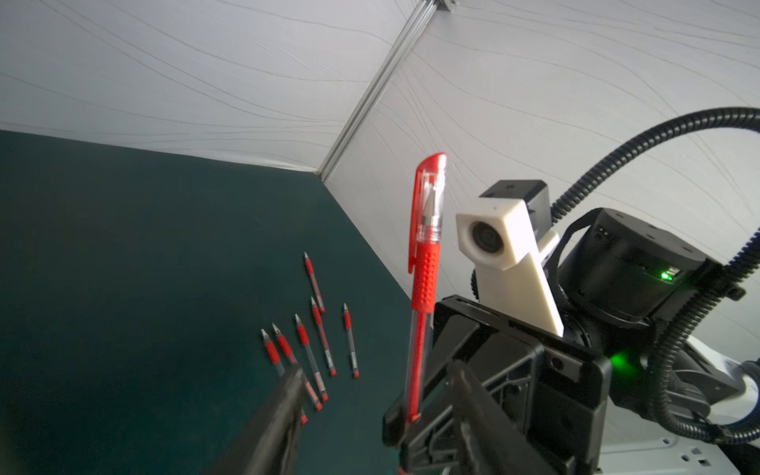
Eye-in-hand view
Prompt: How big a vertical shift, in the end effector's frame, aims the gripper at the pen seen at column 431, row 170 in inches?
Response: 2.4 inches up relative to the gripper axis.

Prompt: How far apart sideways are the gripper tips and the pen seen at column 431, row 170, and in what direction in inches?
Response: Around 0.8 inches right.

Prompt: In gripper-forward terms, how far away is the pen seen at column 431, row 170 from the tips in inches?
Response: Roughly 1.6 inches.

